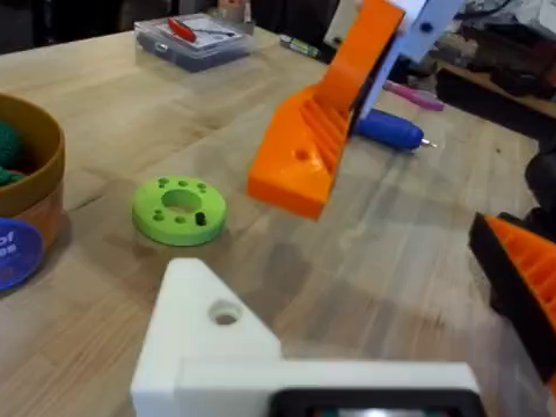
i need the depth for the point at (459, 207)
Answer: 22.4 in
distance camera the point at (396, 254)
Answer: 17.9 in
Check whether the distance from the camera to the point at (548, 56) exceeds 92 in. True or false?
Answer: false
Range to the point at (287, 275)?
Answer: 15.3 in
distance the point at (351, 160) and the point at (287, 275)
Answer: 10.5 in
